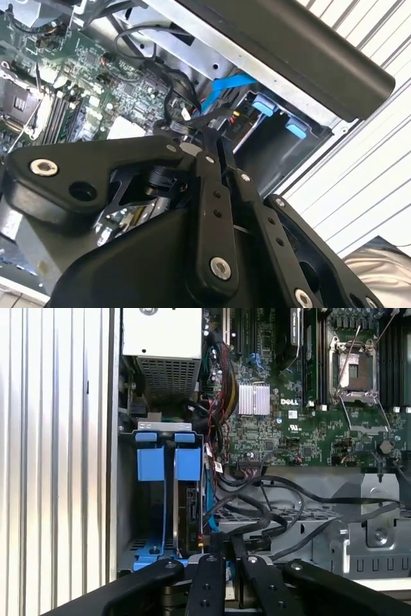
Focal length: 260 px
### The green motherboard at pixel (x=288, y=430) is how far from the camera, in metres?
The camera is 0.364 m from the green motherboard at pixel (x=288, y=430).

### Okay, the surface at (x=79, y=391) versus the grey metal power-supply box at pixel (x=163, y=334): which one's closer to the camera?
The grey metal power-supply box at pixel (x=163, y=334) sits closer.

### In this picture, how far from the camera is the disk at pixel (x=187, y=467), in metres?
0.210 m from the camera.

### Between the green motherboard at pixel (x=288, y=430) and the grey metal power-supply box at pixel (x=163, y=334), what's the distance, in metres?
0.230 m or so.

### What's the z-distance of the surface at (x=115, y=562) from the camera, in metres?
I'd estimate 0.191 m.

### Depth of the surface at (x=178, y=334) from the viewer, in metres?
Roughly 0.201 m from the viewpoint.

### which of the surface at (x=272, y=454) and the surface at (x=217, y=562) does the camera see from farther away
The surface at (x=272, y=454) is the farther one.

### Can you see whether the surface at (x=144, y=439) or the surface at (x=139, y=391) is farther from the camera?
the surface at (x=139, y=391)

